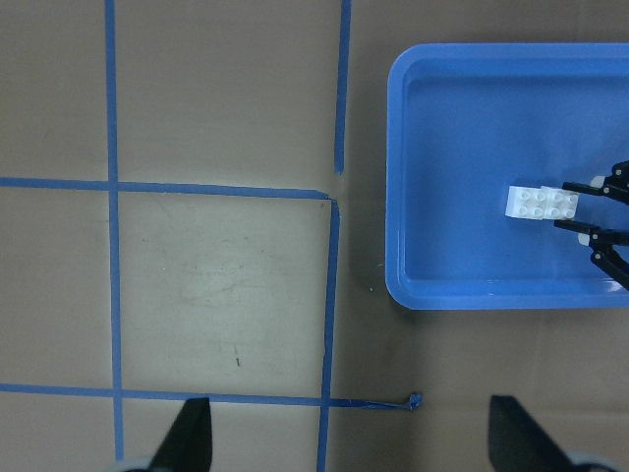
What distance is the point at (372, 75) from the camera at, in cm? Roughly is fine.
About 47 centimeters.

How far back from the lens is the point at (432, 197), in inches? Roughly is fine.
About 19 inches.

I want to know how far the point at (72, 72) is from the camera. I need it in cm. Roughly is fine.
About 47 centimeters.

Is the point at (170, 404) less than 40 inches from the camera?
Yes.

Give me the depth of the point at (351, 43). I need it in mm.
About 468 millimeters.

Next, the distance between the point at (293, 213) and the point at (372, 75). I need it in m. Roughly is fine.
About 0.17 meters.

